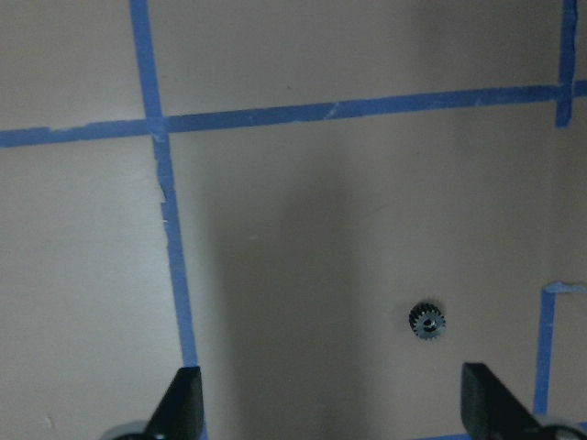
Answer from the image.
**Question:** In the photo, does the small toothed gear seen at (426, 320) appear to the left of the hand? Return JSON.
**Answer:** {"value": false}

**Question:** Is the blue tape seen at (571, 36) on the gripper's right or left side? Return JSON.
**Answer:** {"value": "right"}

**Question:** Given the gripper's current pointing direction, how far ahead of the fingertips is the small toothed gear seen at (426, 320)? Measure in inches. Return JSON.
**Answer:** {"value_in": 4.7}

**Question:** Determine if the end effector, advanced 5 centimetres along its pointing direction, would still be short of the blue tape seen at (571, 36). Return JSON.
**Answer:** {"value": true}

